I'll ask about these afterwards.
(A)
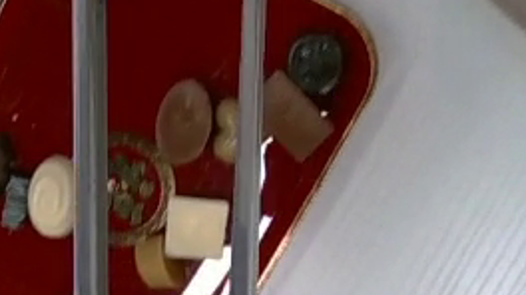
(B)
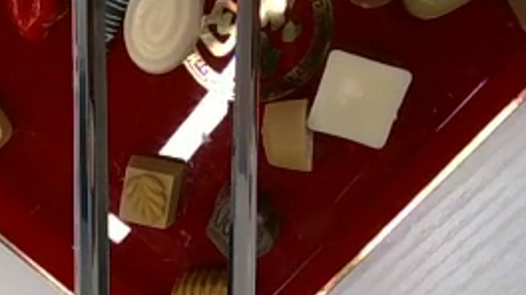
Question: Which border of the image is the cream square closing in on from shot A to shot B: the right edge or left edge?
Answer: right edge

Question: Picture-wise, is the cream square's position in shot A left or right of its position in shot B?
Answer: left

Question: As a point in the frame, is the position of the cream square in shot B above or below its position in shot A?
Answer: above

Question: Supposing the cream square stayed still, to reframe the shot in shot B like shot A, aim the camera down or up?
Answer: up

